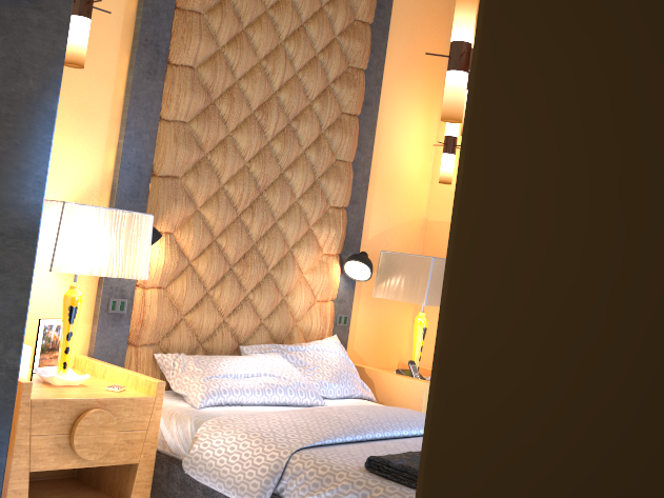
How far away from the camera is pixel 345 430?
4.22 meters

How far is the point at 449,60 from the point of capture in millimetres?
3716

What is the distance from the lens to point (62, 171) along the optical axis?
175 inches

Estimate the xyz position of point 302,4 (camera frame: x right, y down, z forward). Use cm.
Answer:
(-17, -142, 539)

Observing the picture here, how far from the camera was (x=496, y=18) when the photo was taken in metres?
0.53

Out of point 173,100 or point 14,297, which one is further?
point 173,100

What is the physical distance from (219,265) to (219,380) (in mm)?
706

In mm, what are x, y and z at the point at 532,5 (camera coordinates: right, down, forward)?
(110, -134, 514)

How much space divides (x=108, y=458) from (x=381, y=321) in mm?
2704

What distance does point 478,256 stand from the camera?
52 centimetres

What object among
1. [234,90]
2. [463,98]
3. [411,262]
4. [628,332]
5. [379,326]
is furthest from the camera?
[379,326]

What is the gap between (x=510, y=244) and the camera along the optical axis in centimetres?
51

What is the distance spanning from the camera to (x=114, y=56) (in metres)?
4.60

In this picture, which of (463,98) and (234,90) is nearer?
(463,98)

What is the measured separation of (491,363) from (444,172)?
18.9 ft

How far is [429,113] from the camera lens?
6501mm

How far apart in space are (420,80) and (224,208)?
6.56 feet

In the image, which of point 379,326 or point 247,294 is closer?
point 247,294

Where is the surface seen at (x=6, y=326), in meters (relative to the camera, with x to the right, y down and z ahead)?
(-1.05, 0.25, 2.98)

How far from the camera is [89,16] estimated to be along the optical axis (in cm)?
370

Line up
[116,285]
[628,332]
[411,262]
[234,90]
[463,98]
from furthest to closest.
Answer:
[411,262] > [234,90] > [116,285] > [463,98] > [628,332]

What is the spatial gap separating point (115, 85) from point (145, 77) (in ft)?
0.54

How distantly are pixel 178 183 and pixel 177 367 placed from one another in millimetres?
956
